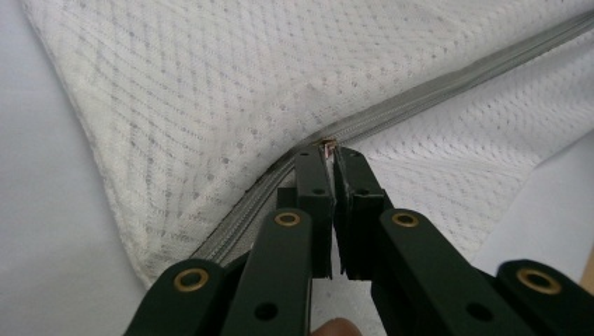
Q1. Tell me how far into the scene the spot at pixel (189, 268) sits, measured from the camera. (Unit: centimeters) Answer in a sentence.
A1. The range from the camera to the spot at pixel (189, 268) is 6.0 centimeters.

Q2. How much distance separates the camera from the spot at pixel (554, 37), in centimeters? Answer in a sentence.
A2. The camera is separated from the spot at pixel (554, 37) by 18.1 centimeters.

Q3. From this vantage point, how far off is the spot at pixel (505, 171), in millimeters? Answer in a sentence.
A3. Seen from the camera, the spot at pixel (505, 171) lies at a depth of 169 millimeters.

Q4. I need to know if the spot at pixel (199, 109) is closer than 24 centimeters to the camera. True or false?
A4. true

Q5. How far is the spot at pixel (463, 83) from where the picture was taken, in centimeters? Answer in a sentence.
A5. The z-distance from the camera to the spot at pixel (463, 83) is 16.4 centimeters.

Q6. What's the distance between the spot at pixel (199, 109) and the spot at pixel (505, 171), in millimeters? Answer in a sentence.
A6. The 3D distance between the spot at pixel (199, 109) and the spot at pixel (505, 171) comes to 166 millimeters.

